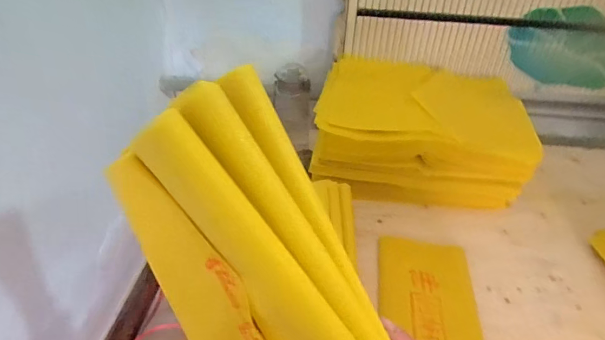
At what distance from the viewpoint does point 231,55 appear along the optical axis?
1035mm

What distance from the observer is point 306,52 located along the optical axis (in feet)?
3.248

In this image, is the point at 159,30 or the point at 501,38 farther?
the point at 159,30

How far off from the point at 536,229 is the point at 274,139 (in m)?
0.703

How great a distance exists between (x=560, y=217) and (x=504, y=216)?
10.3cm

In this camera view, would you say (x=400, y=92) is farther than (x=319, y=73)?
No

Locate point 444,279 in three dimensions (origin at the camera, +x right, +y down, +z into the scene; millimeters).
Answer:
(214, 164, 607)

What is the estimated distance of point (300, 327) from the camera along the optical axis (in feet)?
0.557

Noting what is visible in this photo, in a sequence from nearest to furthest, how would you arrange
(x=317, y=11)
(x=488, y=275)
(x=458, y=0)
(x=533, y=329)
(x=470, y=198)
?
(x=533, y=329) < (x=488, y=275) < (x=470, y=198) < (x=458, y=0) < (x=317, y=11)

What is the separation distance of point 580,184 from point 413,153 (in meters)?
0.412

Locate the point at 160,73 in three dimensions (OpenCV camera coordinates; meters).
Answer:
(-0.361, -0.245, 1.029)

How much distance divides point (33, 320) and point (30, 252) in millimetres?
113

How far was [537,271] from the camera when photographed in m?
0.635

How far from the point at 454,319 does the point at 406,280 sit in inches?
3.37

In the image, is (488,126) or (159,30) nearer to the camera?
(488,126)

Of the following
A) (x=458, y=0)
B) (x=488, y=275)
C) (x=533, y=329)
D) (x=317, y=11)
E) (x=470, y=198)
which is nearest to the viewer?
(x=533, y=329)

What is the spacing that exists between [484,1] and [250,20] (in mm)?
531

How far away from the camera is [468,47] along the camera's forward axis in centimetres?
88.8

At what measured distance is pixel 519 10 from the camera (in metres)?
0.838

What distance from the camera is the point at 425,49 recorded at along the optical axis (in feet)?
2.949

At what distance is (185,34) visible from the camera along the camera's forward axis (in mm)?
1020

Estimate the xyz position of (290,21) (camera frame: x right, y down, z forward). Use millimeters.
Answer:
(-29, -359, 975)

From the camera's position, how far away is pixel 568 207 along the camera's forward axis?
771 mm
